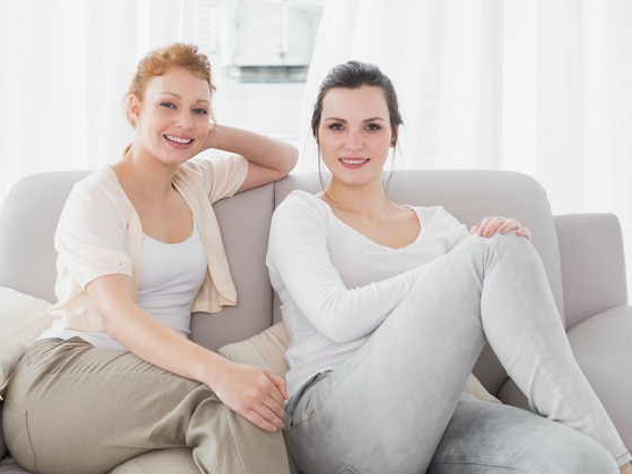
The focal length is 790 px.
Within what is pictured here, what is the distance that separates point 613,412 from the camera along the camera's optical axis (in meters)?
1.60

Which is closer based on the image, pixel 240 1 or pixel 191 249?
pixel 191 249

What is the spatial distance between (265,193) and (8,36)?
4.00 ft

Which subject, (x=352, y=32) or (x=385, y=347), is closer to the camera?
(x=385, y=347)

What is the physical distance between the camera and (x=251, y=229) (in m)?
2.02

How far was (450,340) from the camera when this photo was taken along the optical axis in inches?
55.8

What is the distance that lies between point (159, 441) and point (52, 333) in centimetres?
44

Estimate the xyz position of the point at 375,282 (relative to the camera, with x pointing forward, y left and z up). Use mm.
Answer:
(1801, -136, -104)

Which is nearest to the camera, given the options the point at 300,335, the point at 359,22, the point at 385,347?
the point at 385,347

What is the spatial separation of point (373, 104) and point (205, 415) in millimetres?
908

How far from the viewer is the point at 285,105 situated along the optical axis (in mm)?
3161

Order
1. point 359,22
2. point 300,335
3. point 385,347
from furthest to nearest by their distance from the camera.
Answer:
point 359,22, point 300,335, point 385,347

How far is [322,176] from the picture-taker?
2119 millimetres

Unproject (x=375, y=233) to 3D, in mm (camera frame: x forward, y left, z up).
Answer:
(1900, -144, 8)

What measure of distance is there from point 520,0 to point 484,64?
27 centimetres

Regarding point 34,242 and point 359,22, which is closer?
point 34,242

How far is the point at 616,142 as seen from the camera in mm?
2871

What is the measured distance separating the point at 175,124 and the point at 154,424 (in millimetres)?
714

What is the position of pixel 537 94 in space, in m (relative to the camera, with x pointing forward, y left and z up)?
(2.80, -0.78, 0.50)

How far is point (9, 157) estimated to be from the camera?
8.85 feet

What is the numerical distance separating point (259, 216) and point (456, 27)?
1157 millimetres

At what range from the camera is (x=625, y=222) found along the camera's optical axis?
115 inches

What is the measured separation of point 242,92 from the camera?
3111mm
